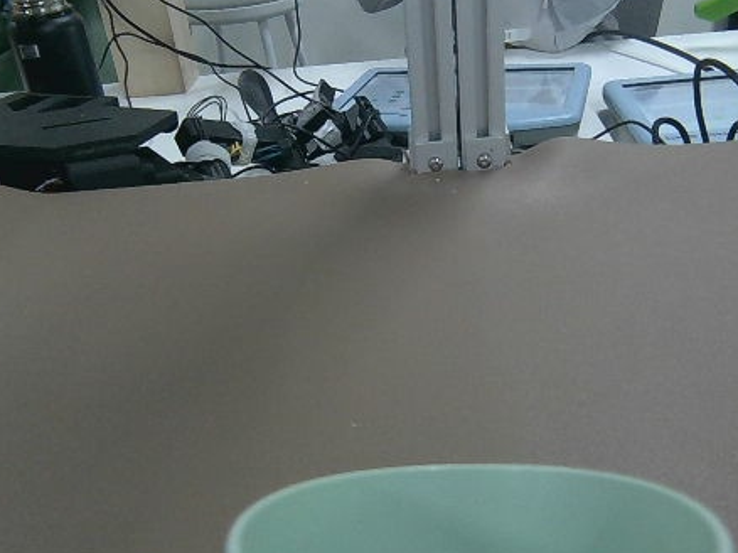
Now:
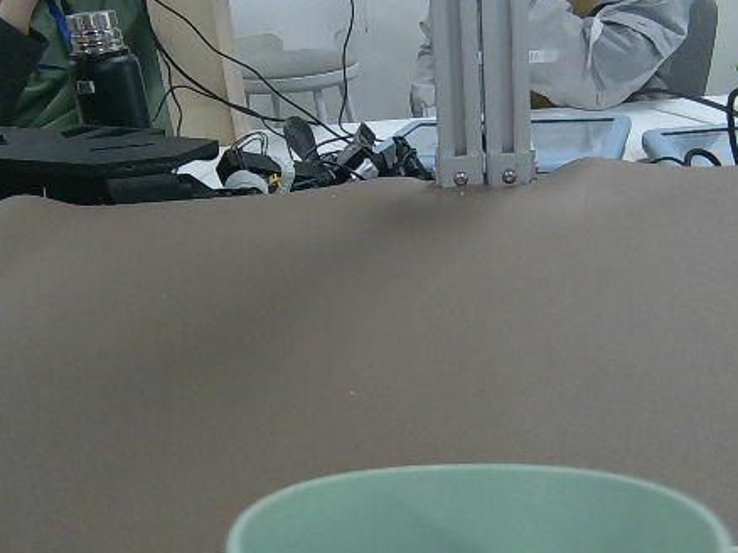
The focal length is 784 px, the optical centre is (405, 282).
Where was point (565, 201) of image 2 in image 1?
[540, 188]
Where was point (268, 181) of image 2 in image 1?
[230, 150]
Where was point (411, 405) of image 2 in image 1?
[413, 437]
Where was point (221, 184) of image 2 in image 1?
[182, 156]
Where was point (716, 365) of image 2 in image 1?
[702, 384]
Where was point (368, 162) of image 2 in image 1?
[330, 123]
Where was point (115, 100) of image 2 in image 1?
[61, 64]
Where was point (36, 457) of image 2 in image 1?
[42, 509]
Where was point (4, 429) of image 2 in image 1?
[3, 475]
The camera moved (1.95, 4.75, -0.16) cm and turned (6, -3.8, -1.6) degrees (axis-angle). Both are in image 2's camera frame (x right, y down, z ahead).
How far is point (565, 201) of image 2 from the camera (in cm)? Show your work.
In image 1: (540, 188)
Lens distortion: small
Corrected for the turn = (540, 188) rotated by (-6, 3.8, 1.6) degrees = (595, 274)
Parallax in y = 274 - 201 = 73 px
Pixels from centre = 274 - 282 = -8 px
Depth = (focal length · move down - pixels from centre · move ahead) / parallax = (784 · 4.75 - (-8) · (-0.16)) / 73 = (3724 - 1.28) / 73 = 3722.72 / 73 = 51.0 cm
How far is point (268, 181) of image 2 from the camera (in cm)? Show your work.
In image 1: (230, 150)
Lens distortion: small
Corrected for the turn = (230, 150) rotated by (-6, 3.8, 1.6) degrees = (288, 230)
Parallax in y = 230 - 181 = 49 px
Pixels from centre = 230 - 282 = -52 px
Depth = (focal length · move down - pixels from centre · move ahead) / parallax = (784 · 4.75 - (-52) · (-0.16)) / 49 = (3724 - 8.32) / 49 = 3715.68 / 49 = 75.8 cm
